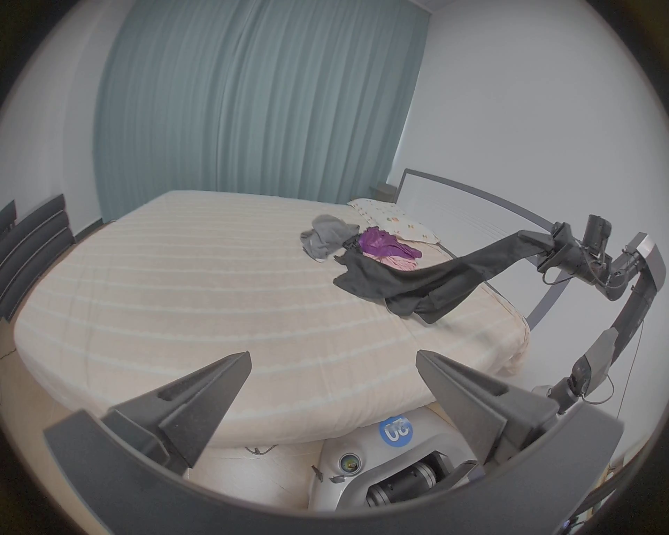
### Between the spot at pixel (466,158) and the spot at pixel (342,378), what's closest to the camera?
spot at pixel (342,378)

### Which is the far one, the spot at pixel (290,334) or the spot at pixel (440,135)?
spot at pixel (440,135)

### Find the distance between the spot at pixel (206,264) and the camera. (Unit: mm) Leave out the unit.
487

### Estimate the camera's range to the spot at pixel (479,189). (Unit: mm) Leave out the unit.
823

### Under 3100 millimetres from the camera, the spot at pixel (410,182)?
Yes

